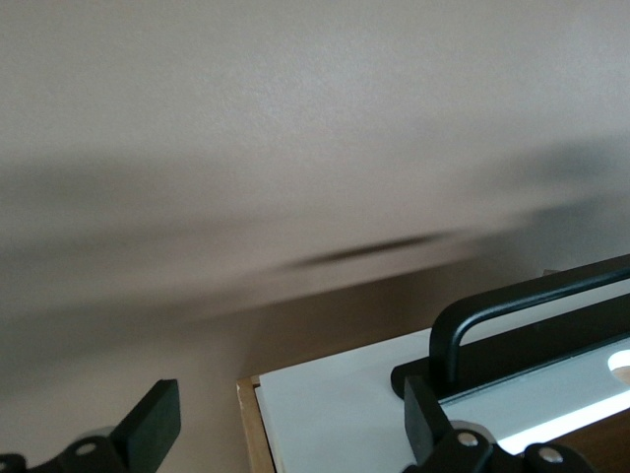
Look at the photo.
Operator: Work out how far the handle @ [511, 298] is from the camera's viewpoint. I need it in centimetres. No need to be exact. Don't use digits.
Robot: eighteen centimetres
Operator: Please determine how far apart the point at [73, 186] and the handle @ [511, 298] are. I need it in centimetres. No need to be exact. Don't use digits.
Robot: twenty-six centimetres
Operator: How far from the camera would you say the point at [202, 382] is, in centimetres? No need to be exact. Don't use digits.
Robot: thirty centimetres
Operator: Ranking the point at [166, 174] and the point at [387, 373] by distance from the camera, which comes out farther?
Robot: the point at [166, 174]
Operator: How far back from the lens is the point at [73, 186], in centimetres? No need to be exact. Don't use digits.
Robot: twenty-four centimetres
